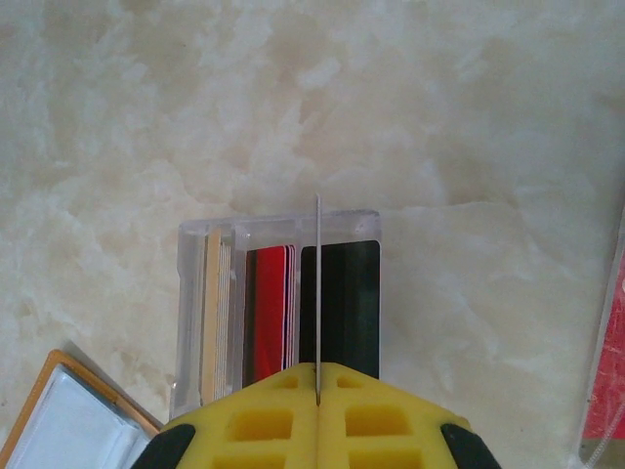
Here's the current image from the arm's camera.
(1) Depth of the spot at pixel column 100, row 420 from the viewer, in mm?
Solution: Looks like 231 millimetres.
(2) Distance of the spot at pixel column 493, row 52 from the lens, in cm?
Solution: About 19.3 centimetres from the camera.
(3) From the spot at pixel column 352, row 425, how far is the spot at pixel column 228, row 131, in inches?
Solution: The distance is about 8.0 inches.
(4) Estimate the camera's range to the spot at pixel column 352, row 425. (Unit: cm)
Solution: 7.1 centimetres or so.
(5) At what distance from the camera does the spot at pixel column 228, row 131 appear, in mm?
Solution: Roughly 236 millimetres.
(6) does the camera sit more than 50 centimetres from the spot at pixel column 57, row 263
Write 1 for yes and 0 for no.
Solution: 0
